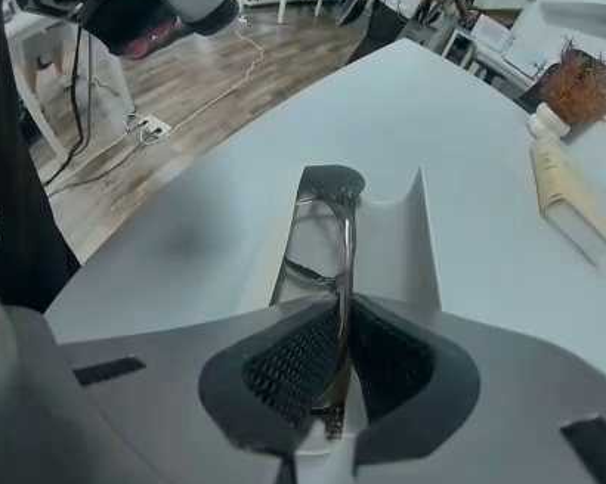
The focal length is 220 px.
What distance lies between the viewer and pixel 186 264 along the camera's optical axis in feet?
0.46

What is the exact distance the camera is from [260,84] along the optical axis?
1.41 meters

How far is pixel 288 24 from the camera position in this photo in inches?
81.26

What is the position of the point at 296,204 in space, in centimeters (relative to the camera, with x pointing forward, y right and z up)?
(15.7, -0.5, 2.6)

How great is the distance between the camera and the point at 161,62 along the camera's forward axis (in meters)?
1.38

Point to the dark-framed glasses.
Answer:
(321, 204)

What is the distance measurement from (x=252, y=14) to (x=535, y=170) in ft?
11.97

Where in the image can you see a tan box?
(569, 198)

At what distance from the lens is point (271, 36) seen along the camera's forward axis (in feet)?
5.97

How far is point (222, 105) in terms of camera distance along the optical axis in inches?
49.65

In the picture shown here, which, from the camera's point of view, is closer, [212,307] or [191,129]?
[212,307]

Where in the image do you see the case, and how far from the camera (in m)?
(395,245), 0.154 m

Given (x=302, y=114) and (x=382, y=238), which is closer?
(x=382, y=238)

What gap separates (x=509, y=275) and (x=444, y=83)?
425 mm

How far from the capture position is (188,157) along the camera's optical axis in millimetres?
1079

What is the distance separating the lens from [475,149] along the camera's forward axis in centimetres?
24.2

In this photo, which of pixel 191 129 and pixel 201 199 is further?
pixel 191 129

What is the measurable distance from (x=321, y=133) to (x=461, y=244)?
0.569 feet

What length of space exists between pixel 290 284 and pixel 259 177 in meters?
0.09

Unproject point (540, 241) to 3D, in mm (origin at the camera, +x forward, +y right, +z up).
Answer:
(188, 288, -18)
